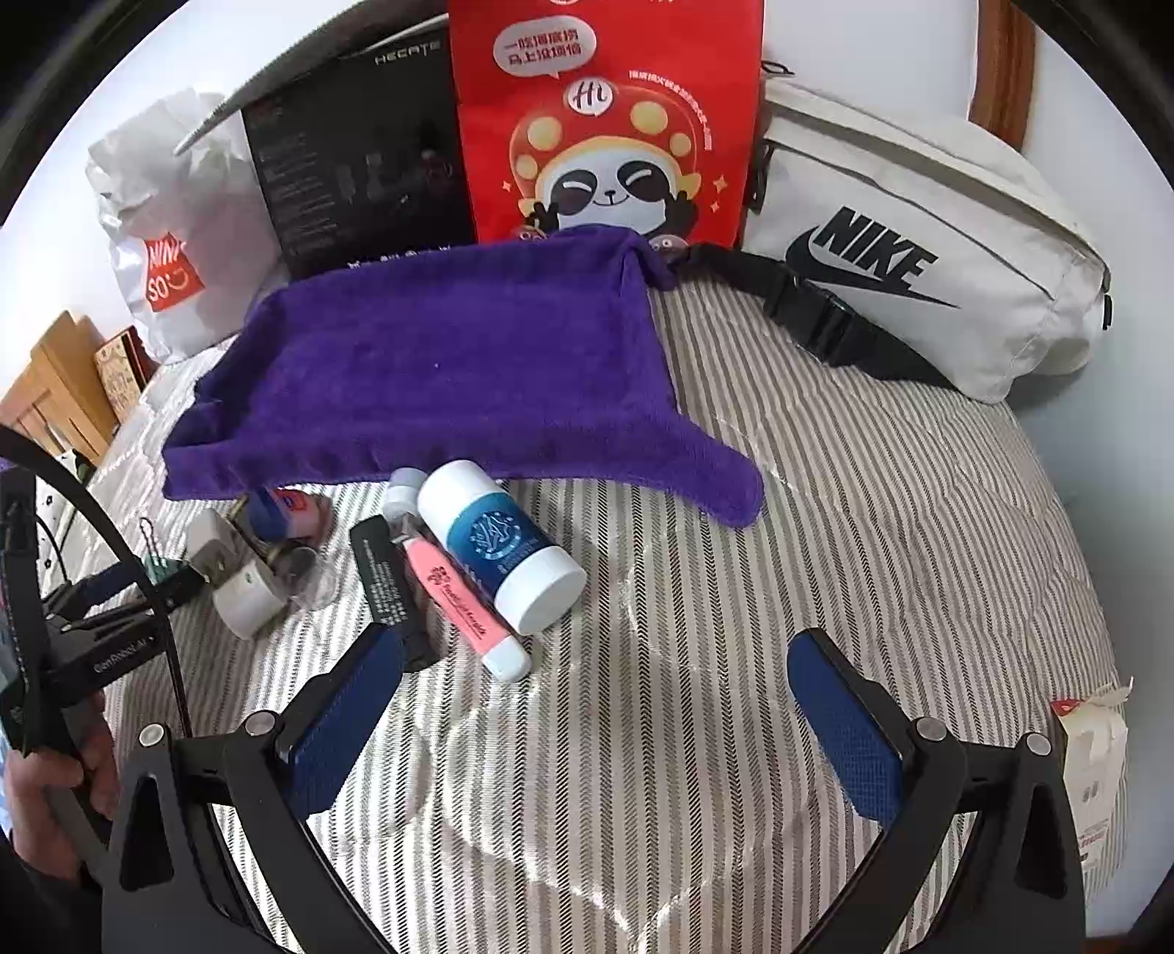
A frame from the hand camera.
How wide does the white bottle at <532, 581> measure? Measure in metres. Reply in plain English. A gripper closing on the white bottle at <532, 581> needs an opening of about 0.033 metres.
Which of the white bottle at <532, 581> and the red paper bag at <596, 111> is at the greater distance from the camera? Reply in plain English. Checking the white bottle at <532, 581> against the red paper bag at <596, 111>, the farther from the camera turns out to be the red paper bag.
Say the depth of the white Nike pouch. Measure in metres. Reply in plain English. Seen from the camera, the white Nike pouch lies at a depth of 0.207 metres.
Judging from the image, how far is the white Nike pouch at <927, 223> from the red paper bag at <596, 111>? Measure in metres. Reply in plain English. A string stretched from the white Nike pouch at <927, 223> to the red paper bag at <596, 111> would measure 0.252 metres.
